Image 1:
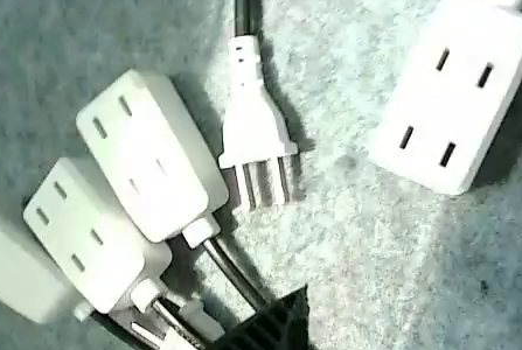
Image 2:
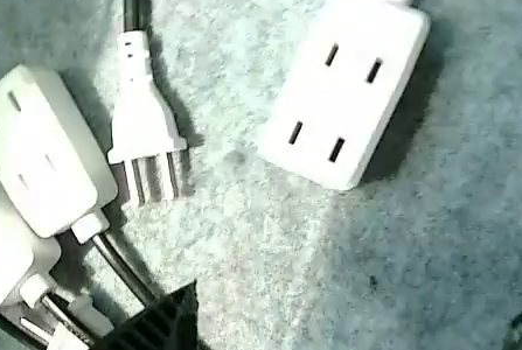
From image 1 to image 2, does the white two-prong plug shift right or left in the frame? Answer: left
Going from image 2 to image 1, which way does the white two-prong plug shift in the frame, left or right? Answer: right
